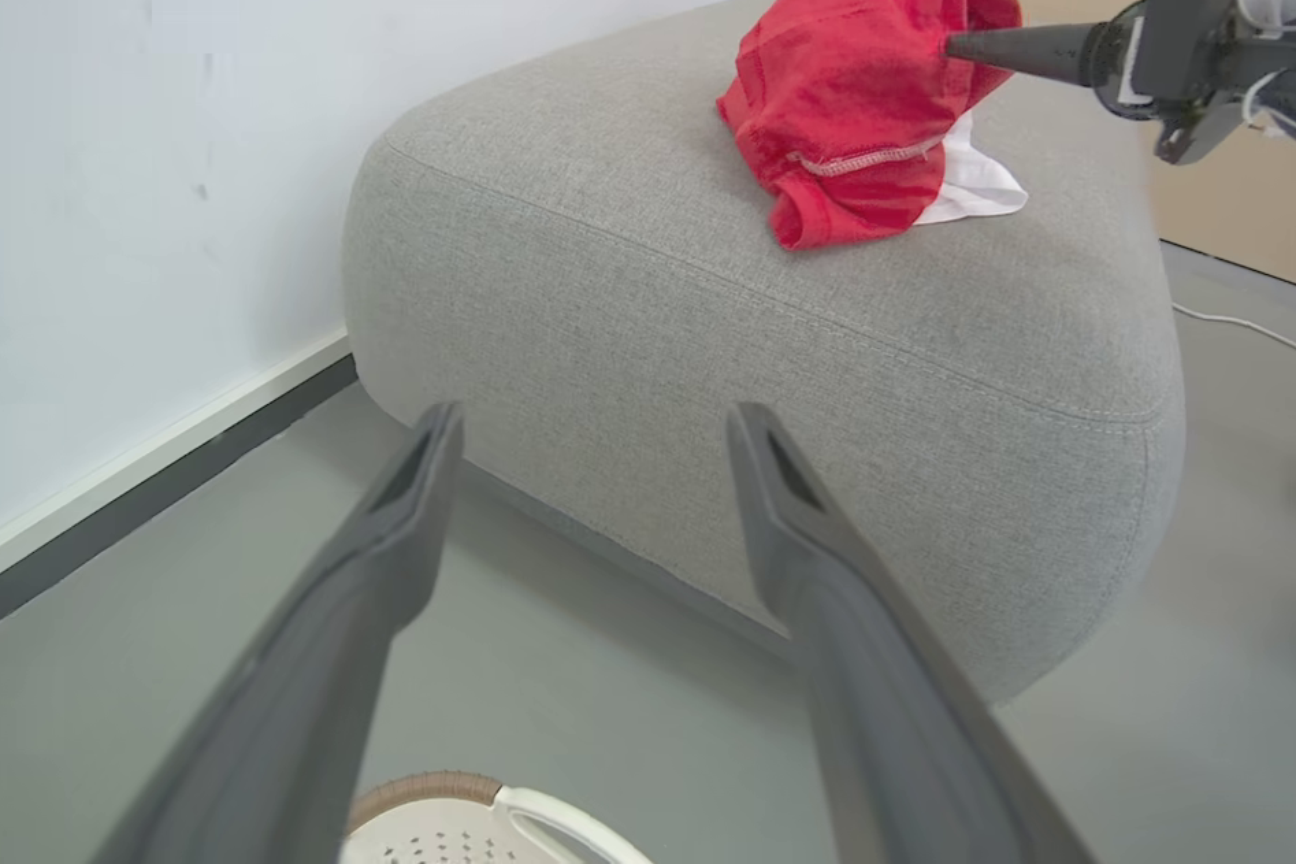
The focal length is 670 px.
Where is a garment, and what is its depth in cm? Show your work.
Pixel: (842, 106)
Edges: (757, 24), (945, 133)
Apparent size = √((945 − 757)² + (133 − 24)²) = 217 px
Physical size ≈ 11.9 cm
Depth = focal length × physical size / apparent size = 670 × 11.9 / 217 = 36.7 cm
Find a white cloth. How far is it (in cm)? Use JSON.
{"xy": [981, 191], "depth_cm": 38.7}
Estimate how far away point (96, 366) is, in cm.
47.9
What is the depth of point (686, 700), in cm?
49.5
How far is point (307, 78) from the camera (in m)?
0.53
